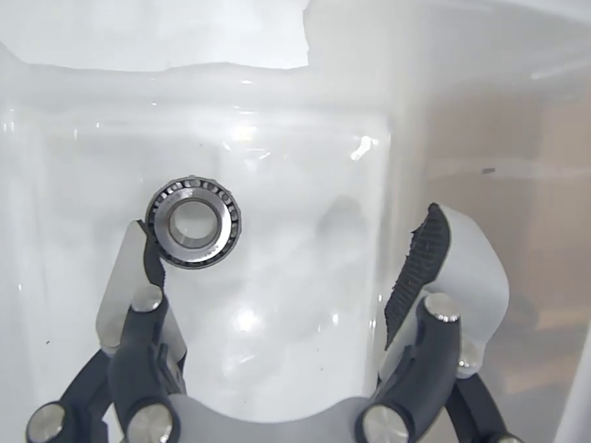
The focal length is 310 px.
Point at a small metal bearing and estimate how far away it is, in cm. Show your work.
Pixel: (183, 250)
Edge pixels: (177, 180), (213, 263)
Size in the image = sqrt((213 - 177)^2 + (263 - 180)^2) = 90 px
True size: about 3.8 cm
Depth = focal length * true size / size in the image = 310 * 3.8 / 90 = 13.1 cm
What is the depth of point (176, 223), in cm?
13.4
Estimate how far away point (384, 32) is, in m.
0.072
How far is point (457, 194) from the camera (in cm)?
12.0
